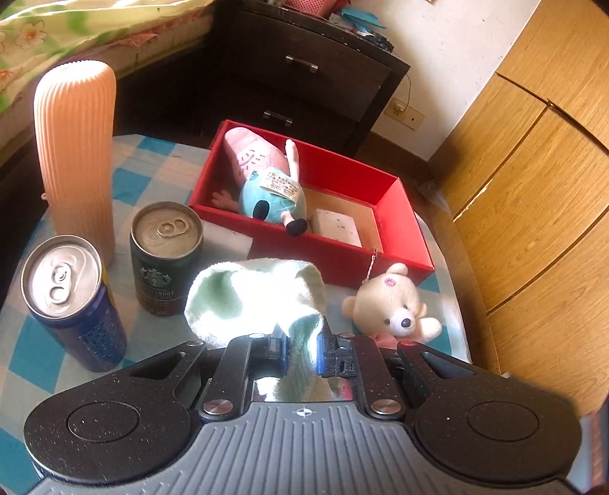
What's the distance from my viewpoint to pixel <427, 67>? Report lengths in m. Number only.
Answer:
0.891
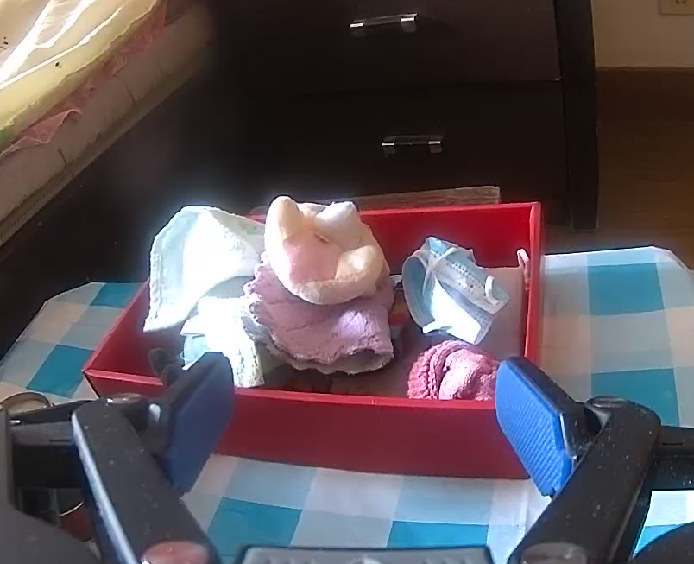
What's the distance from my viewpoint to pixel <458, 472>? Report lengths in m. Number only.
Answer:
0.355
